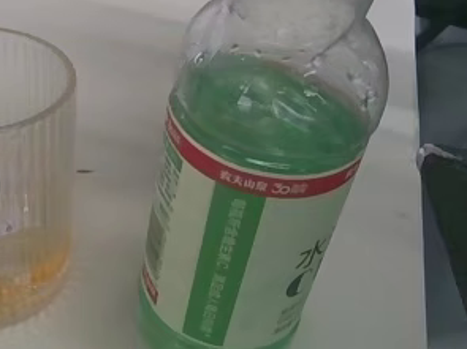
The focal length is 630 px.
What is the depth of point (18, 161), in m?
0.204
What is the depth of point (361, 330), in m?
0.240
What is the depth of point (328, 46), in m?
0.167
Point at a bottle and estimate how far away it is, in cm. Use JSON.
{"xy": [280, 90], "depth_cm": 16.7}
